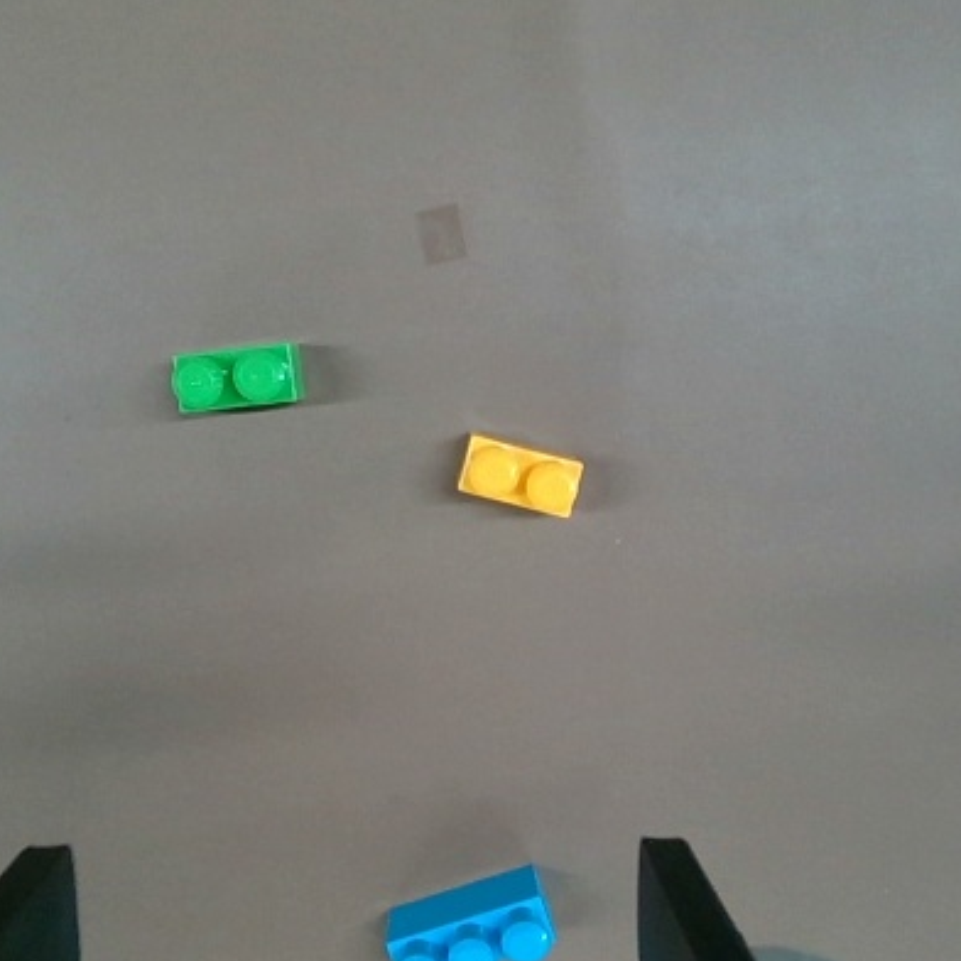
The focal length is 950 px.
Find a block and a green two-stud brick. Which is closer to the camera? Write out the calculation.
Block: at (476, 925), depth ≈ 53.6 cm
Green two-stud brick: at (243, 378), depth ≈ 48.7 cm
Compare the depths: 48.7 < 53.6
Closer: green two-stud brick
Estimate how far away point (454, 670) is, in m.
0.559
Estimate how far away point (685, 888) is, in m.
0.131
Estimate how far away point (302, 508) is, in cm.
54.8
